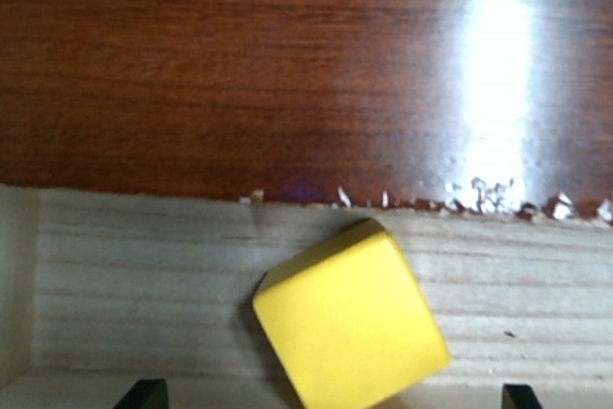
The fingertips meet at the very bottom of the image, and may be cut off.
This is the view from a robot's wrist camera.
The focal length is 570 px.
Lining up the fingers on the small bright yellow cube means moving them two millimetres right and sixteen millimetres up.
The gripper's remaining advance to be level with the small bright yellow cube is nineteen millimetres.
